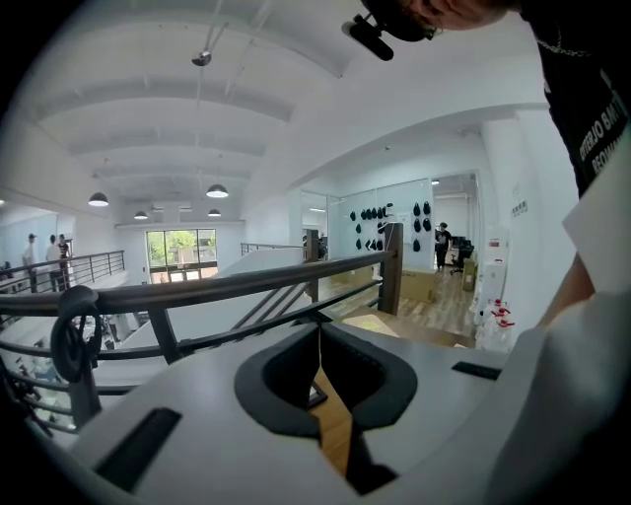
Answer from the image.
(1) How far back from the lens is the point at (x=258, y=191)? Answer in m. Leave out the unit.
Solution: 3.95
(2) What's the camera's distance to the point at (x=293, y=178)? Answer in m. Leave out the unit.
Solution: 2.52
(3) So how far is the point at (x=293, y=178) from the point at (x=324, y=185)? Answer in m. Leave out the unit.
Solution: 1.51
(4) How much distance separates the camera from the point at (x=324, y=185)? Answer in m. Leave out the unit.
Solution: 3.81
